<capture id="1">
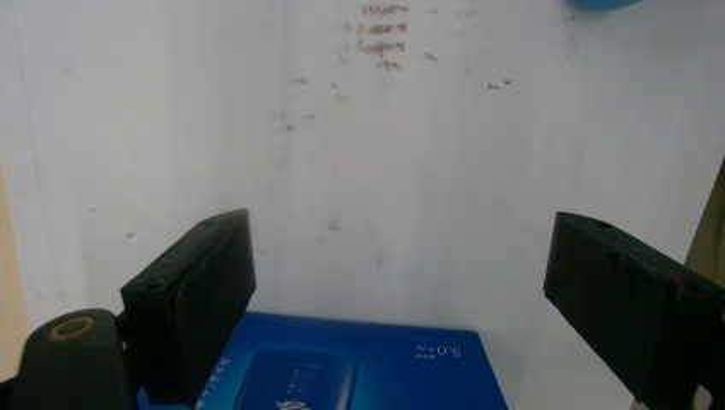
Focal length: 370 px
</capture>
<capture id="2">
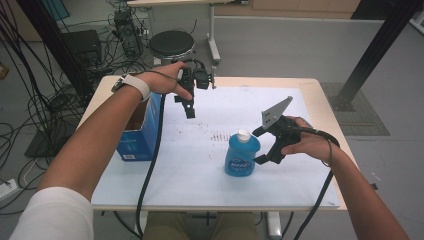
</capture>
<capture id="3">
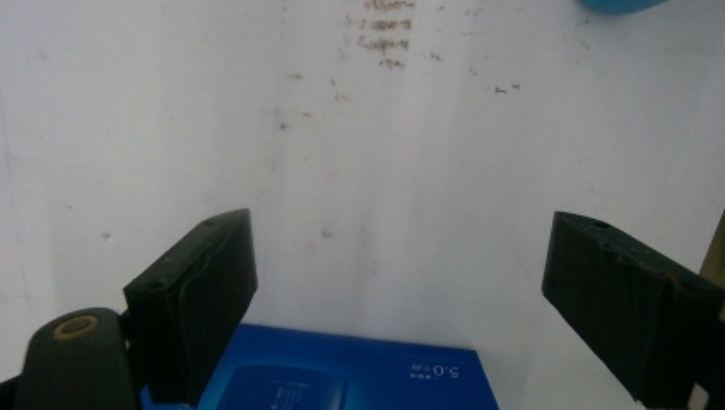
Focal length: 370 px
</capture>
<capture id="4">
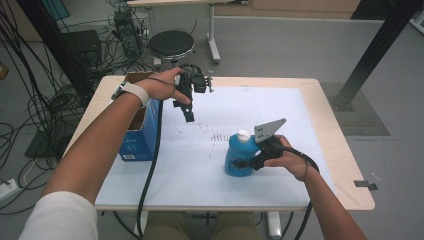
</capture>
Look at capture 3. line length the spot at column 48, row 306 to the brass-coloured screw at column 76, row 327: 0.291m
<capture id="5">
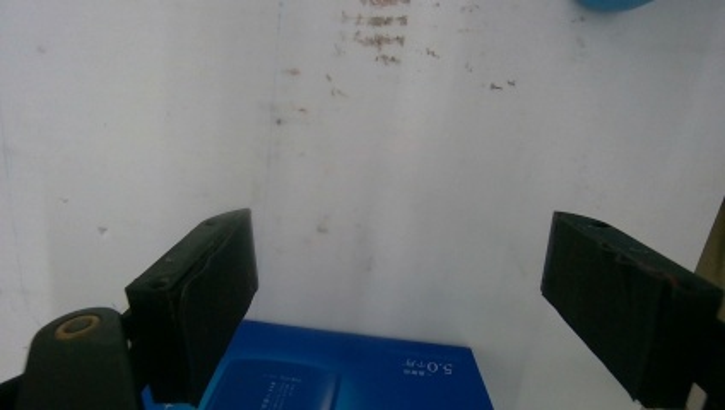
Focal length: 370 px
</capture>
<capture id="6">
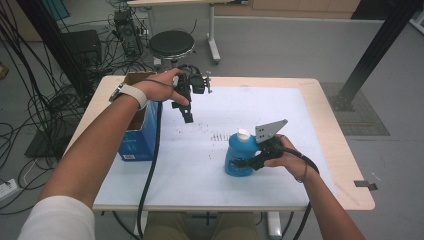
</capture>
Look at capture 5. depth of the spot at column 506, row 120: 0.233m
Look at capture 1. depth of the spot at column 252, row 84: 0.247m
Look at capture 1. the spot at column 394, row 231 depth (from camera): 0.270m
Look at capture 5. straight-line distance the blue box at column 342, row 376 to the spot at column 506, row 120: 0.188m
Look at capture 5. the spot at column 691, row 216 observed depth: 0.245m
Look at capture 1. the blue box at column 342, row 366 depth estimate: 0.238m
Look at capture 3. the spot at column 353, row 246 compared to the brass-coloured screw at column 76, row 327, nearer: the brass-coloured screw at column 76, row 327
